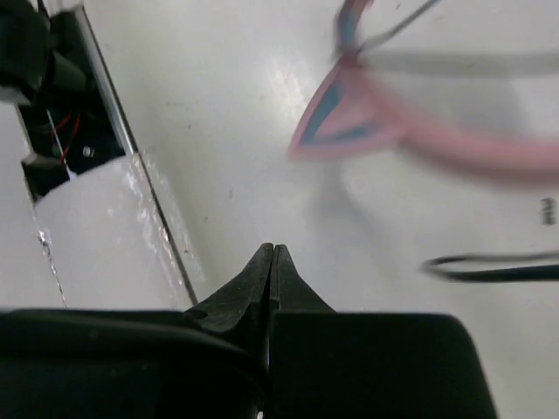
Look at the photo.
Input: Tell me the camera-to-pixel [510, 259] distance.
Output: It's 352mm away.
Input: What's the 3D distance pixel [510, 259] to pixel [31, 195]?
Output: Somewhere around 558mm.
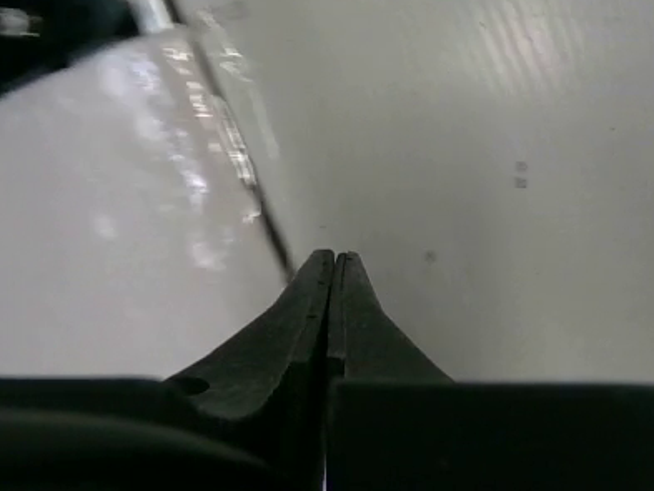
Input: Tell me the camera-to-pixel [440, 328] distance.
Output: It's 225mm away.
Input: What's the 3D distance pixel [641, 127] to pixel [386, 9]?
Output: Somewhere around 89mm.
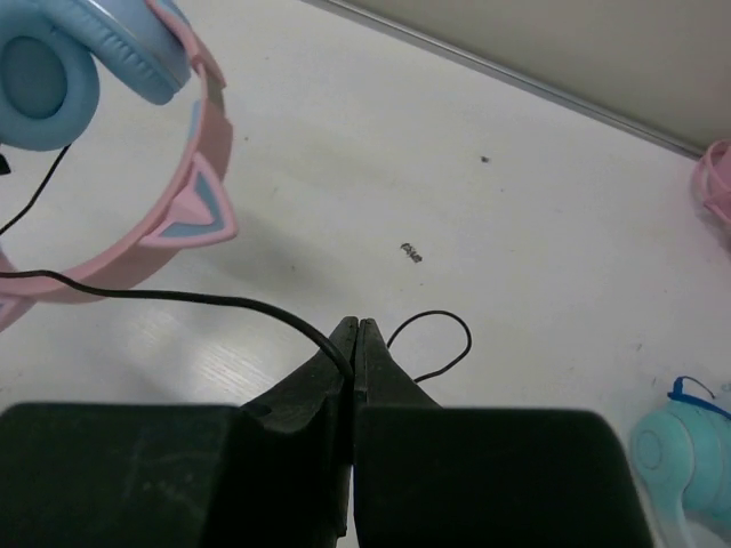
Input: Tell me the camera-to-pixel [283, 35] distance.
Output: It's 635mm away.
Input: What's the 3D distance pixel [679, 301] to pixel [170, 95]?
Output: Somewhere around 539mm.
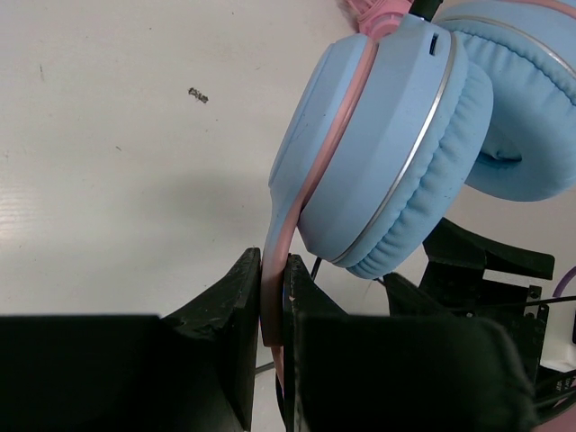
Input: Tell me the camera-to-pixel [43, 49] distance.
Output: It's 362mm away.
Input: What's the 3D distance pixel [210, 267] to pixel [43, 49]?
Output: Somewhere around 303mm.
